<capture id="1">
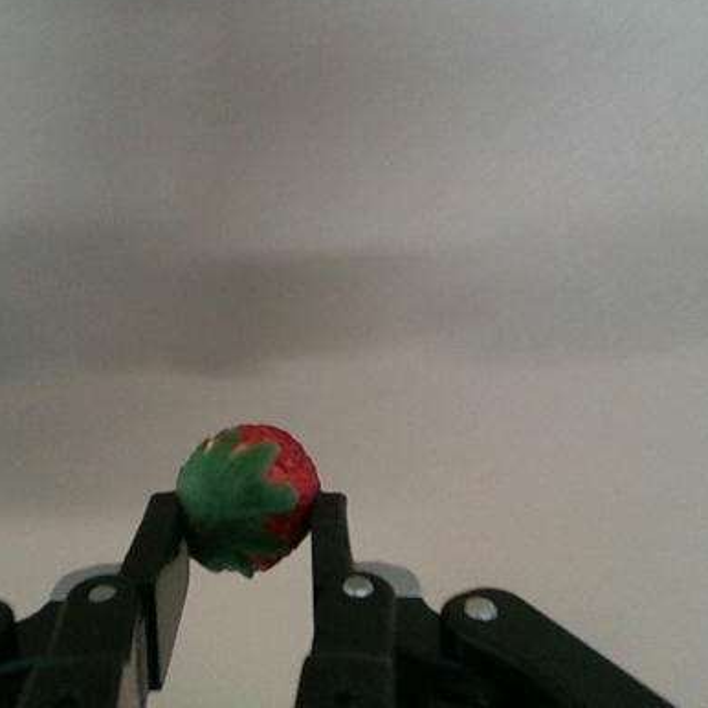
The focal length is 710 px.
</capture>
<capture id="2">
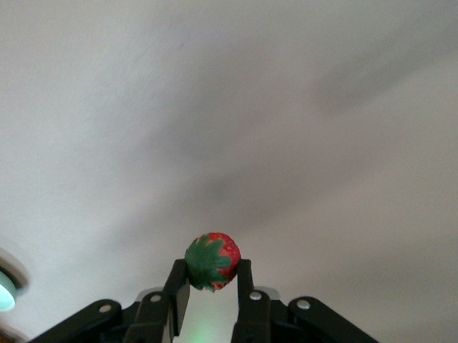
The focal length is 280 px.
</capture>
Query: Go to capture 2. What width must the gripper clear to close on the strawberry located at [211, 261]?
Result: Roughly 0.030 metres
